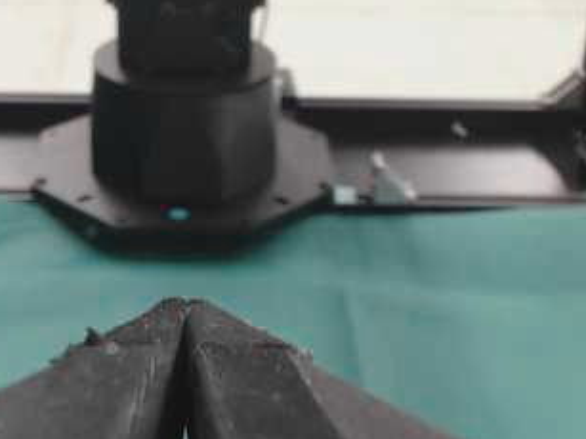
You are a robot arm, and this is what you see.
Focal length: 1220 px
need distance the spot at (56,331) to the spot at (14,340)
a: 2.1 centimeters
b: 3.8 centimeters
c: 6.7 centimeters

a

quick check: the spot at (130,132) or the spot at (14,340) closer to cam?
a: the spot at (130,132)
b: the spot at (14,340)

b

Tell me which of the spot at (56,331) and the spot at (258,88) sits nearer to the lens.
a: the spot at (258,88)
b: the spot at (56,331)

b

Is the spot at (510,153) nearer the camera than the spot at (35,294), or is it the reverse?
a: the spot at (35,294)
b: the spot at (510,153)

a

